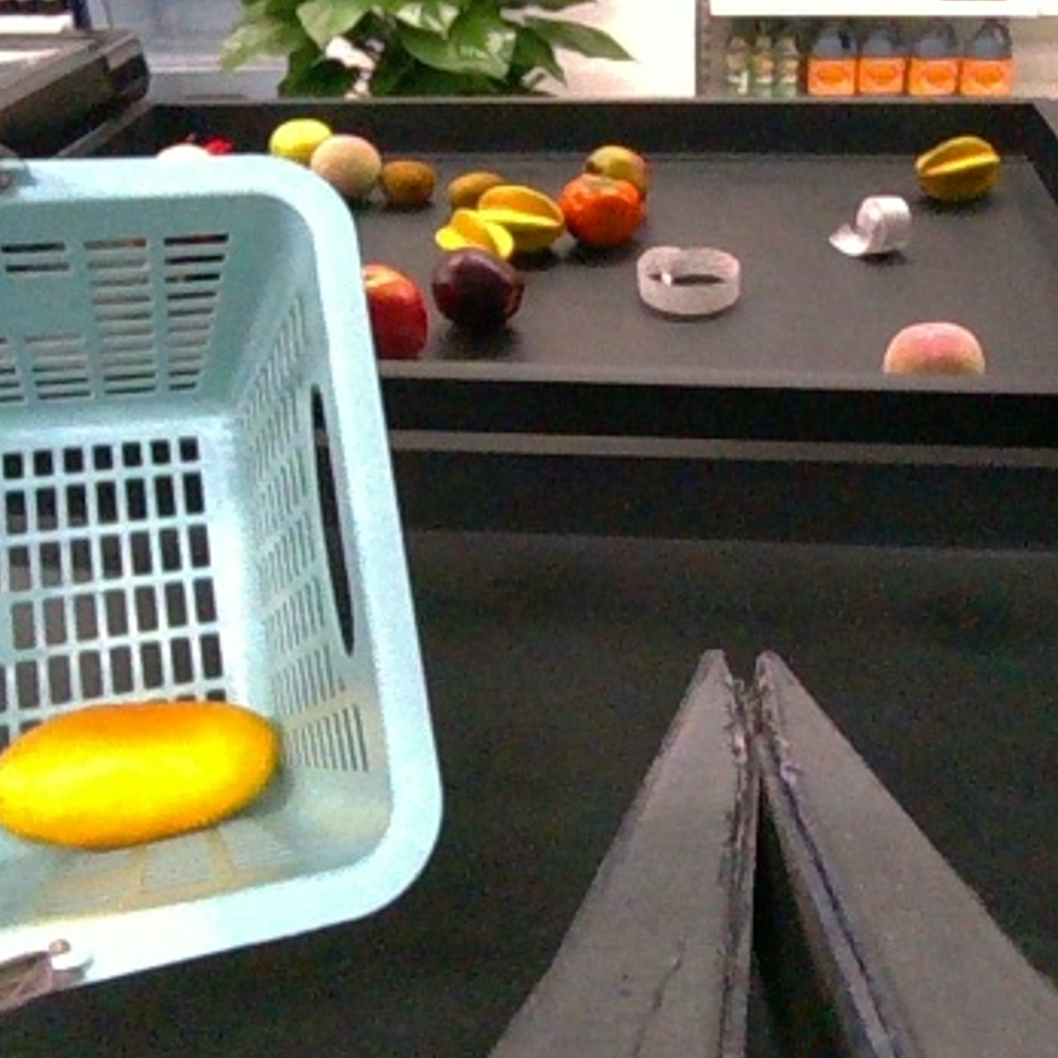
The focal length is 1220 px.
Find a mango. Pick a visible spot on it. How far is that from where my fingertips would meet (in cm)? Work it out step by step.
Where the fingertips would meet: pixel (706, 681), depth ≈ 10.0 cm
Mango: pixel (132, 769), depth ≈ 52.3 cm
Forward = object depth − fingertip depth = 52.3 − 10.0 = 42.3 cm
Right of the fingertips ≈ -21.5 cm
Down from the fingertips ≈ 13.4 cm
Straight-line distance = √(forward² + right² + down²) = √(42.3² + (-21.5)² + 13.4²) = 49.3 cm
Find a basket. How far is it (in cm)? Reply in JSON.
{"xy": [352, 666], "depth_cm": 46.0}
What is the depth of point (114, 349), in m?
0.56
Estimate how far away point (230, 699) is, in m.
0.59
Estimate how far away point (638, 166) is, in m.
1.42
